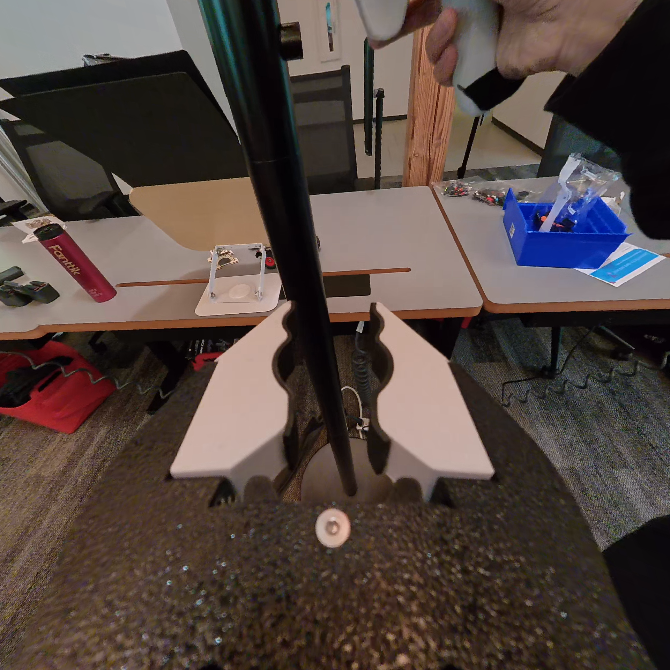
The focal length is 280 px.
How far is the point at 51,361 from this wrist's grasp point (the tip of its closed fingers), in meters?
1.709

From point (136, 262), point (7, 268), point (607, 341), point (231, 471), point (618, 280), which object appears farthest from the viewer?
point (607, 341)

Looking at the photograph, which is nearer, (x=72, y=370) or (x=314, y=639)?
(x=314, y=639)

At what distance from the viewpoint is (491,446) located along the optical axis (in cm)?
6.9

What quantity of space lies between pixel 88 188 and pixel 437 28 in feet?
6.530

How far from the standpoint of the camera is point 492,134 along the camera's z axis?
4029mm

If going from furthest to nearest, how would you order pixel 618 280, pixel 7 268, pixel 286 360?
pixel 7 268
pixel 618 280
pixel 286 360

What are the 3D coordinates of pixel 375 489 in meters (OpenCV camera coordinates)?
(0.146, 0.557, 1.016)

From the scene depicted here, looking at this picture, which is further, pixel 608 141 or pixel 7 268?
pixel 7 268

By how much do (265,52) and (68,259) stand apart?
0.847 meters

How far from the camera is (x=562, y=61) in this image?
16.6 cm

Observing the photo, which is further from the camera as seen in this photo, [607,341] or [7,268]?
[607,341]

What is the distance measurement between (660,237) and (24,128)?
2.362m

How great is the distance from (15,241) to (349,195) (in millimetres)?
1500

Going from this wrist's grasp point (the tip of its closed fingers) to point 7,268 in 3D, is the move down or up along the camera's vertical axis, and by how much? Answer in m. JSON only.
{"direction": "up", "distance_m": 0.239}

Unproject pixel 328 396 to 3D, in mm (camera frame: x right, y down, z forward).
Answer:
(-11, 112, 510)

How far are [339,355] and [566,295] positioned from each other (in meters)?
1.042

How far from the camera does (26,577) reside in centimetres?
99.5

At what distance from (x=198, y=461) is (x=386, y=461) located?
4.5cm

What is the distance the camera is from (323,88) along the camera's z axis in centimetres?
127.8

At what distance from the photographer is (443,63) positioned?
197 millimetres

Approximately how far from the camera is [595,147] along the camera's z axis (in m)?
1.098

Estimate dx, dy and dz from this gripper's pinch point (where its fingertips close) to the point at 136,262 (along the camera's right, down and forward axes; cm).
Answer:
(-69.4, -24.0, 83.1)

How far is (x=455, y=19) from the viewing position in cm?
17.7

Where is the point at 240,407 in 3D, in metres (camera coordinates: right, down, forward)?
(-0.026, 0.020, 0.078)

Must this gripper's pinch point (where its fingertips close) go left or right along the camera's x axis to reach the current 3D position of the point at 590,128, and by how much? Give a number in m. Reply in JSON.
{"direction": "right", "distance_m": 0.162}

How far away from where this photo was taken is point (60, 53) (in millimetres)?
2624
